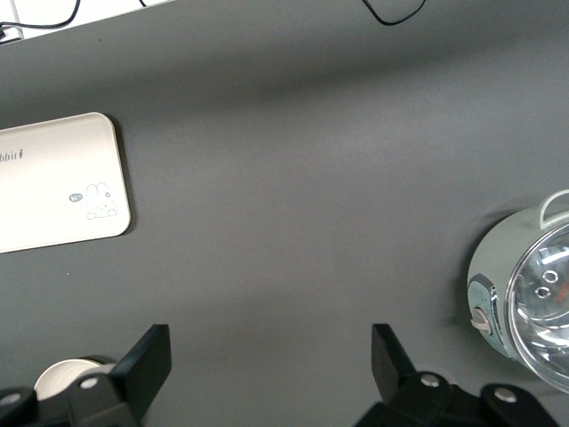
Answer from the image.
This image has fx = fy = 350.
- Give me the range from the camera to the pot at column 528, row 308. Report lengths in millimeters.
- 512 mm
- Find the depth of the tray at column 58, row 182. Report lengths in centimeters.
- 62.9 cm
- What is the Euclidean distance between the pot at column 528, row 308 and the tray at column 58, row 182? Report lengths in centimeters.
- 81.8 cm
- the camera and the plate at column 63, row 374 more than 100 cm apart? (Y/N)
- N
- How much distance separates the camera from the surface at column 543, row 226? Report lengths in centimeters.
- 44.2 cm
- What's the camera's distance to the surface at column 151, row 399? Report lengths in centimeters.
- 13.0 cm
